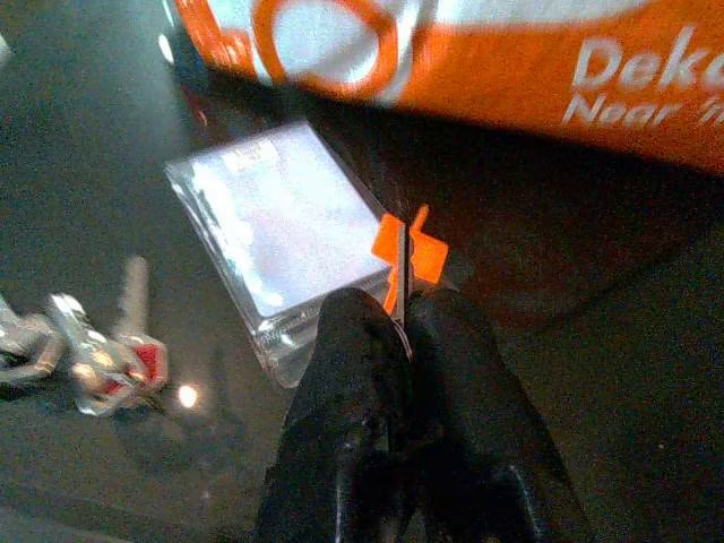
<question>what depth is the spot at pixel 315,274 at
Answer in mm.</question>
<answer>About 147 millimeters.</answer>
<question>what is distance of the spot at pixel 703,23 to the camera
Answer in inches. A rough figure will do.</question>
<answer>Close to 5 inches.</answer>
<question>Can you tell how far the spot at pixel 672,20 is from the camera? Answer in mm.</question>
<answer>121 millimeters, roughly.</answer>
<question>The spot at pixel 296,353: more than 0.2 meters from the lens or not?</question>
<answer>No</answer>
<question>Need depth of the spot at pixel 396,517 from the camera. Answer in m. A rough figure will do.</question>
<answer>About 0.06 meters from the camera.</answer>
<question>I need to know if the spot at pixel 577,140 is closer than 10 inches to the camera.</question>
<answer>Yes</answer>
